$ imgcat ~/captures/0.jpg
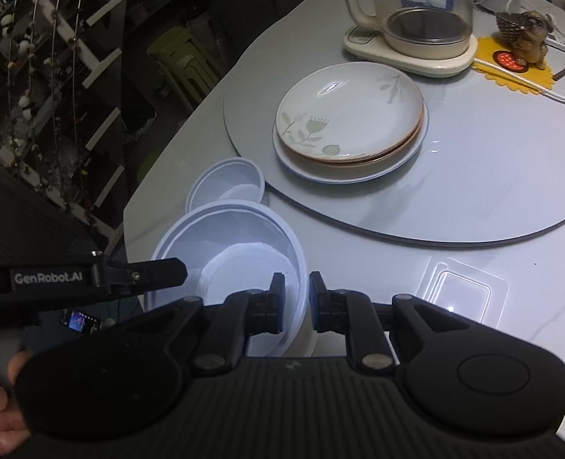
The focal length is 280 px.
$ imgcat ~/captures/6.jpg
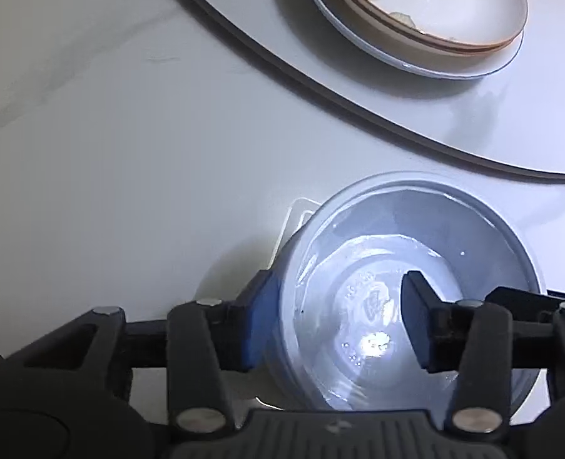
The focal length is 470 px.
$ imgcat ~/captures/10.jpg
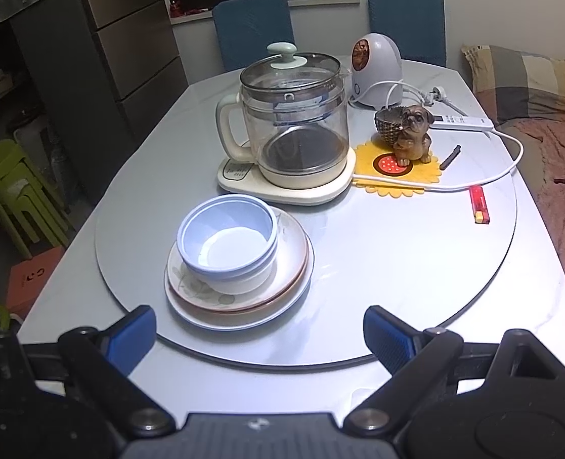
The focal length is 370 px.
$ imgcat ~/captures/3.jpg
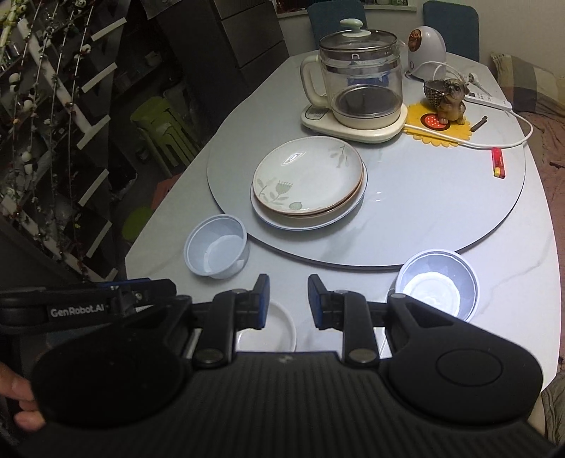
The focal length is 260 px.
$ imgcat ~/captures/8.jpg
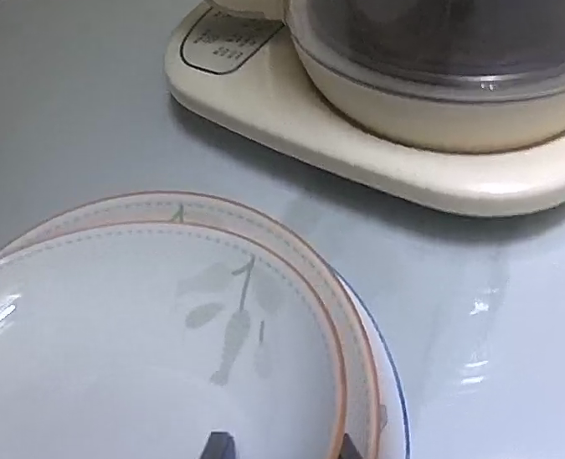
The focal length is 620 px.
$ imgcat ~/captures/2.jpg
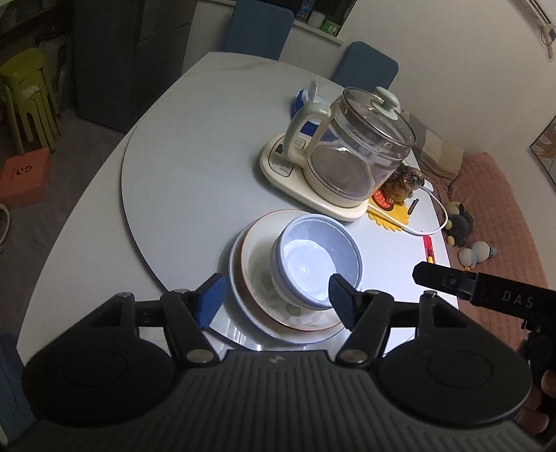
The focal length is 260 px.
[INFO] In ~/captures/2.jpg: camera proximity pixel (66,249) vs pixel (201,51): pixel (66,249)
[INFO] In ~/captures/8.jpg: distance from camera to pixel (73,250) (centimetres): 20.2
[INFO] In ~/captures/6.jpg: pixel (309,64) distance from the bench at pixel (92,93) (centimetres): 15.7
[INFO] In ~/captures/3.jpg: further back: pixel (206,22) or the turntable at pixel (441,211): pixel (206,22)
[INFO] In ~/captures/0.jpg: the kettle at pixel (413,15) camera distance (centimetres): 28.2
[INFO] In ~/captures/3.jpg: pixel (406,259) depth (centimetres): 34.8
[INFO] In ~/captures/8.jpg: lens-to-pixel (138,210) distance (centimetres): 21.1
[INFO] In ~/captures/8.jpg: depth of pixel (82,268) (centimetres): 20.1
